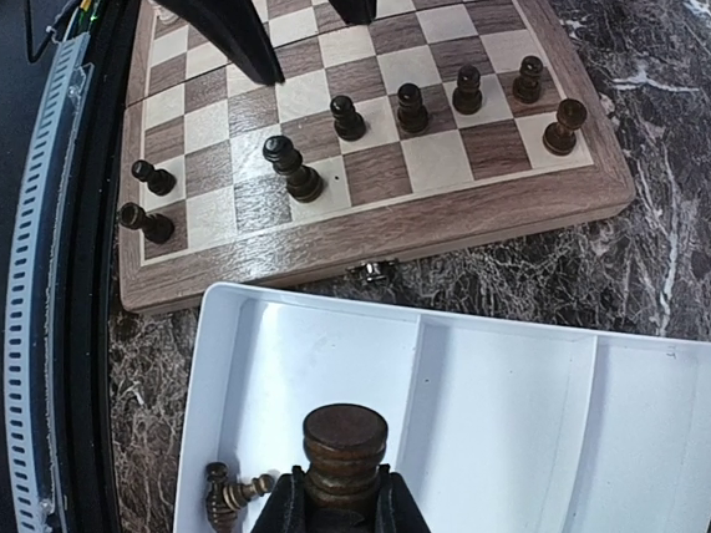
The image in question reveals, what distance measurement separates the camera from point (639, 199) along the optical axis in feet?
0.67

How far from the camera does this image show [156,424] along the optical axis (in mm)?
227

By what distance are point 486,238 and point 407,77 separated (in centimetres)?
9.6

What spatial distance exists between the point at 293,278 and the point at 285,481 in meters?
0.13

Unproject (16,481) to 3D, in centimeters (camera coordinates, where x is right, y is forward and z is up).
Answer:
(-27.0, 23.5, -17.2)

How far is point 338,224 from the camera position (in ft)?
0.68

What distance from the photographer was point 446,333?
20.7 centimetres

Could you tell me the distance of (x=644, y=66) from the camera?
21.9 cm

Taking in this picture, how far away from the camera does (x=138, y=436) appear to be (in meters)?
0.23

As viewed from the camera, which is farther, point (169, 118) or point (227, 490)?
point (169, 118)

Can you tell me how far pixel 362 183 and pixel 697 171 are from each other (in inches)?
8.16

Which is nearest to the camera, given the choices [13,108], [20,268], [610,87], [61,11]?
[610,87]

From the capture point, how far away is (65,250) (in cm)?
26.7

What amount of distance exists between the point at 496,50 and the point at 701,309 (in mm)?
186

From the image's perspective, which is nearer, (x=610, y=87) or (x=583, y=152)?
(x=583, y=152)

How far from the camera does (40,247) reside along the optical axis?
0.896 feet

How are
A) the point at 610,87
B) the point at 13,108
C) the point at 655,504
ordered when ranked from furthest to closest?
the point at 13,108 → the point at 610,87 → the point at 655,504

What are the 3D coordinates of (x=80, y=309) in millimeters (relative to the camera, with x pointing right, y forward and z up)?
(-193, 255, -29)

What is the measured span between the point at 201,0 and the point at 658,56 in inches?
11.36

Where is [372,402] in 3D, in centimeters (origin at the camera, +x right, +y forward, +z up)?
(0.9, 20.7, -6.8)

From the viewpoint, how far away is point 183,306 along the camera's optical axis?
227 millimetres

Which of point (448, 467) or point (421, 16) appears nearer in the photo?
point (448, 467)

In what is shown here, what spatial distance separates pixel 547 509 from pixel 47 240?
0.38 meters
